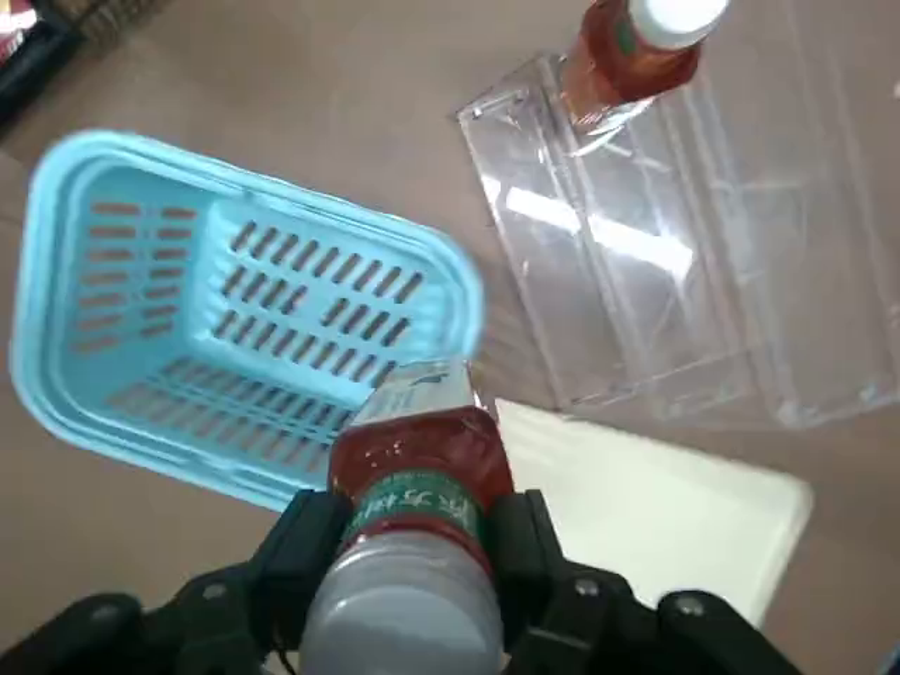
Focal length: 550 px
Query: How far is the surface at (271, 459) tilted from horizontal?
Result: 83 deg
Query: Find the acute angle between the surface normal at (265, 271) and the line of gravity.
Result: 1 deg
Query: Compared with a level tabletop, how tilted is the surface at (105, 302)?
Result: 85 deg
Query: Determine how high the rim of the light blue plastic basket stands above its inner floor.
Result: 17.9 centimeters
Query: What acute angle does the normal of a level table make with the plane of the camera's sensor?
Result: 78 deg
